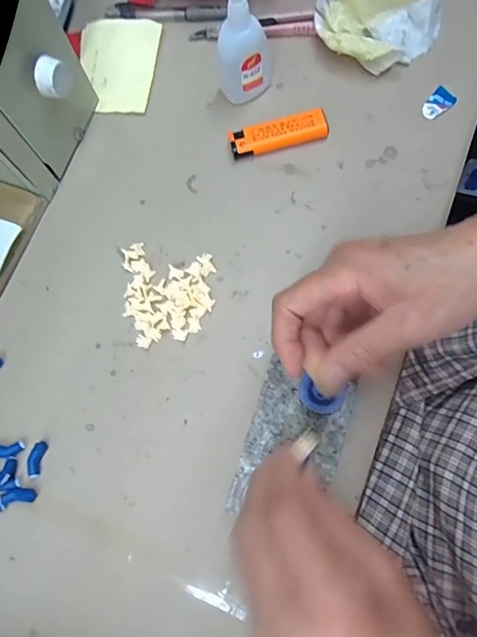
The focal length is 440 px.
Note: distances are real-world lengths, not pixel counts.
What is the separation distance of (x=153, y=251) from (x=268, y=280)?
96mm

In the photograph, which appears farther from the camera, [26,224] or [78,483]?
[26,224]

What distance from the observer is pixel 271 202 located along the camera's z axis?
14.10 inches

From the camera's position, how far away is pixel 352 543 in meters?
0.206

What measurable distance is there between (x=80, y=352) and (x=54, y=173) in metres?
0.156

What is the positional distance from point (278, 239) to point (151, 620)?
0.908 ft

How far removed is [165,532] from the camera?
29.5 centimetres

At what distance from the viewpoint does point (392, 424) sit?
350 millimetres

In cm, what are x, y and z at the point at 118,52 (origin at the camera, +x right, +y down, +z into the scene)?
(-11.1, -24.5, 40.6)

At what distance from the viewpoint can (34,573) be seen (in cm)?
29.6

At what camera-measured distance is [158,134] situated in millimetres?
381

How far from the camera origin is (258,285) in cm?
33.9

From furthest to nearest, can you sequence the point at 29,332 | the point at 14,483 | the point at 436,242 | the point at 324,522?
the point at 29,332 > the point at 14,483 > the point at 436,242 > the point at 324,522

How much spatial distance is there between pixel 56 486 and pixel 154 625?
0.366 feet

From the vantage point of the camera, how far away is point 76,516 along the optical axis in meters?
0.304

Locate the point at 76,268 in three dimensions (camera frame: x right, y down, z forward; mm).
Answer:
(-132, -41, 359)

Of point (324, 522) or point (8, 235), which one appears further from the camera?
point (8, 235)

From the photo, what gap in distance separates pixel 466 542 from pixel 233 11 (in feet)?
1.360

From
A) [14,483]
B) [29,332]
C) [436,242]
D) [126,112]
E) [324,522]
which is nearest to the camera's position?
[324,522]

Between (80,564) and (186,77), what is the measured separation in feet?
1.308

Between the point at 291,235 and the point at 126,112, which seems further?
the point at 126,112

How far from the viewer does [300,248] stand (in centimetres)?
34.5

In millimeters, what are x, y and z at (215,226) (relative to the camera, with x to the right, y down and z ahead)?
(-18, -74, 356)
